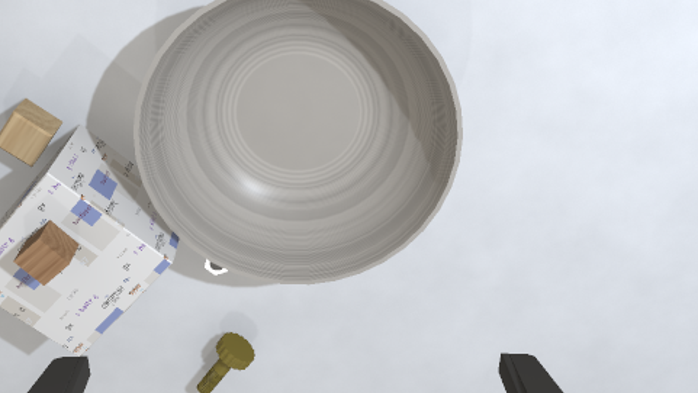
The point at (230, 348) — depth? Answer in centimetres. 53.3 cm
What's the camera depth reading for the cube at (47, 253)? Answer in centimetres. 40.2 cm
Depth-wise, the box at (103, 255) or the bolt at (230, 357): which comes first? the box
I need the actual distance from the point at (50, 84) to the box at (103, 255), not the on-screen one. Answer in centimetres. 11.7 cm
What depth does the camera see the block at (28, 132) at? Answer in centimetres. 44.4 cm
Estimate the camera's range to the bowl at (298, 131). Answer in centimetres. 48.1 cm
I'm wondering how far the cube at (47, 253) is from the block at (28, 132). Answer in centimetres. 8.7 cm
